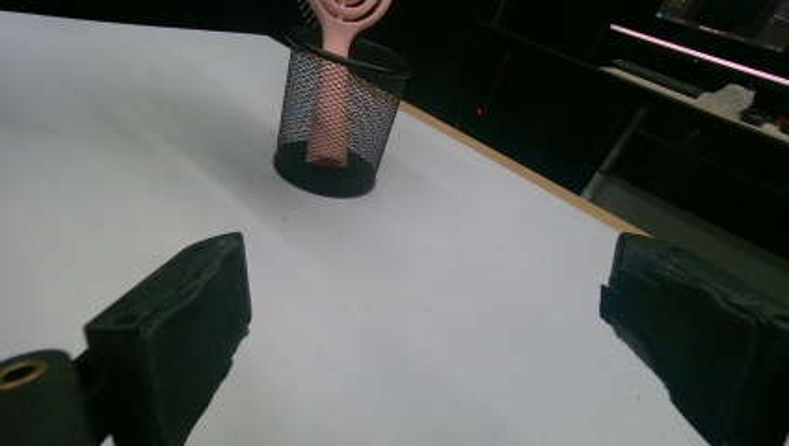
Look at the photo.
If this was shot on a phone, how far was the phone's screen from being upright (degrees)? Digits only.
31
